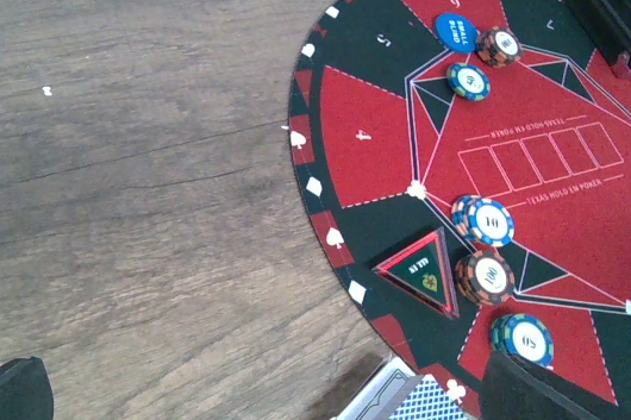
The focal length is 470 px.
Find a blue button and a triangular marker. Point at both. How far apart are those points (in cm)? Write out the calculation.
Blue button: at (456, 32), depth ~ 45.9 cm
Triangular marker: at (419, 270), depth ~ 34.1 cm
Offset in the image plane ~ 23.4 cm
Depth offset = 45.9 - 34.1 = 11.8 cm
Total distance = sqrt(offset in the image plane**2 + depth offset**2) = sqrt(23.4**2 + 11.8**2) = 26.2 cm
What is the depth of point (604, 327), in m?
0.368
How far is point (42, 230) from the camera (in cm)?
29.6
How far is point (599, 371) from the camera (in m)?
0.351
